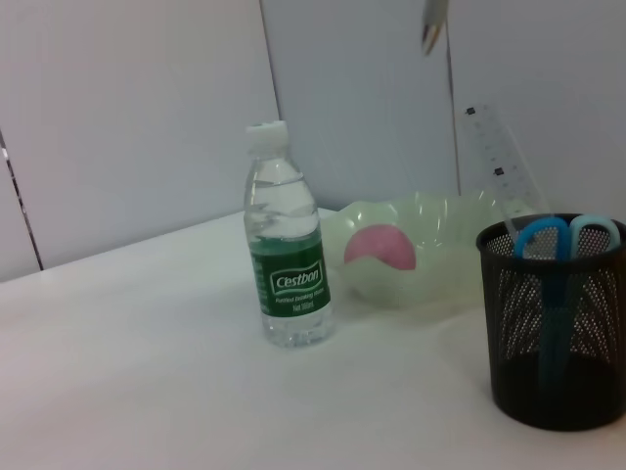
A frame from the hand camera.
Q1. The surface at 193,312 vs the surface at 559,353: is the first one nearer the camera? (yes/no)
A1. No.

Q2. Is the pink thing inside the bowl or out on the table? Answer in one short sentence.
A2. The pink thing is inside the bowl.

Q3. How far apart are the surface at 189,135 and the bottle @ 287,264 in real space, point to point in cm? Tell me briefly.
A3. Around 50.0 centimetres, point to point.

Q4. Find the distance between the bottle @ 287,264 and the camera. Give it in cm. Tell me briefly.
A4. Somewhere near 45.4 centimetres.

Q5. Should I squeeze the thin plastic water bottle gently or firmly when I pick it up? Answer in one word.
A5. Gently

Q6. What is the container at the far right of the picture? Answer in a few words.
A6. A black mesh pen holder

